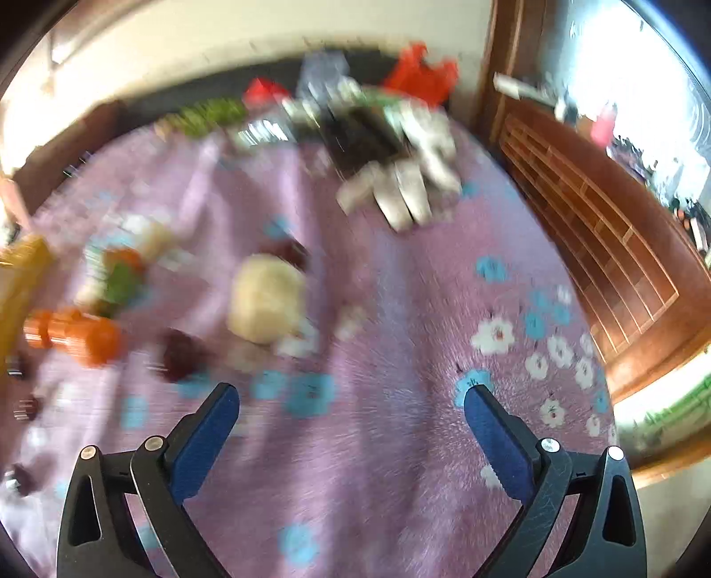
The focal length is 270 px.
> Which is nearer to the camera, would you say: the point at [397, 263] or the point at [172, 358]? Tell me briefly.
The point at [172, 358], it seems.
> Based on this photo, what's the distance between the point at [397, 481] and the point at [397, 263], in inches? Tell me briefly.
roughly 5.3 inches
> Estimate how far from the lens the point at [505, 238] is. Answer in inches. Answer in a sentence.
Its depth is about 7.5 inches.
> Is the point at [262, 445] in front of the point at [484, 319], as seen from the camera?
Yes.
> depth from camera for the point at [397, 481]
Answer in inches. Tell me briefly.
Somewhere near 4.1 inches.
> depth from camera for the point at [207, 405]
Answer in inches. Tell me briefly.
Looks like 3.4 inches.
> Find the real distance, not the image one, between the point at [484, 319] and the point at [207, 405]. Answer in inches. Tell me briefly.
Best guess: 6.0 inches.
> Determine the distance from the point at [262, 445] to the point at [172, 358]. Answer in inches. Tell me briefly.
About 2.5 inches.
